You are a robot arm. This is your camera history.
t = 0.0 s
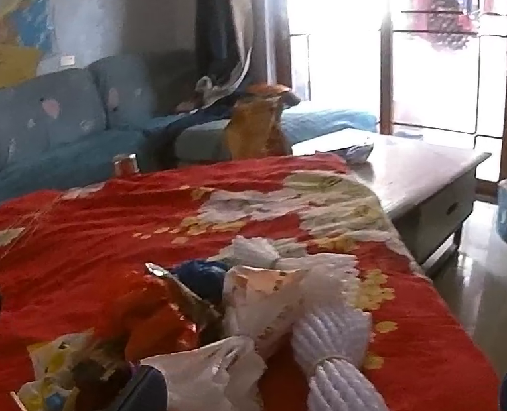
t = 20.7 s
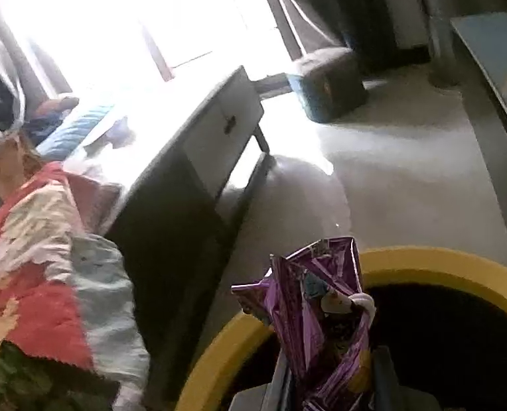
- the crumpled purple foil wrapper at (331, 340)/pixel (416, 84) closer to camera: crumpled purple foil wrapper at (331, 340)
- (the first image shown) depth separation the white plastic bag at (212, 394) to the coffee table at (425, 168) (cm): 107
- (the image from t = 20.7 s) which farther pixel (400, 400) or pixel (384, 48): pixel (384, 48)
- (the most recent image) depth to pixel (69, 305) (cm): 34
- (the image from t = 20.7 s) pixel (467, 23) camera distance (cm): 89
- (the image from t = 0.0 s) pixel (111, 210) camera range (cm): 67
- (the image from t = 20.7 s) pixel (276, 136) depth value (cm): 183
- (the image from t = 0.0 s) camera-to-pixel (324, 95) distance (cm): 284
